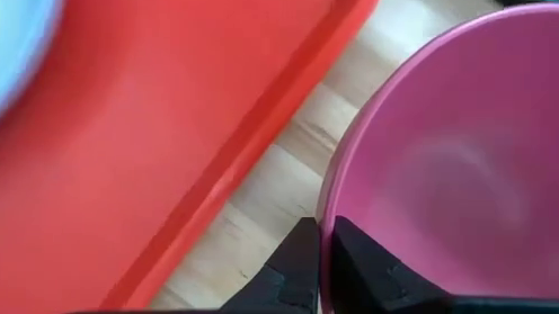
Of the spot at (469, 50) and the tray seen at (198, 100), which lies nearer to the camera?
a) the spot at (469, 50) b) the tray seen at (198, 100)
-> a) the spot at (469, 50)
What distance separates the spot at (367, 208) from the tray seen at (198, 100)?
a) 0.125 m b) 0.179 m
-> a) 0.125 m
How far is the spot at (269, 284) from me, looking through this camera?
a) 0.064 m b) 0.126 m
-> a) 0.064 m
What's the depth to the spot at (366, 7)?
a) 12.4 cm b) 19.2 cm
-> b) 19.2 cm
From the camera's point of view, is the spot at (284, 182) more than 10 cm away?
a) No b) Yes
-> b) Yes
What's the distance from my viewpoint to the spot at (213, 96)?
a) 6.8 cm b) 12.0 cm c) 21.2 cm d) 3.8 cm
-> c) 21.2 cm
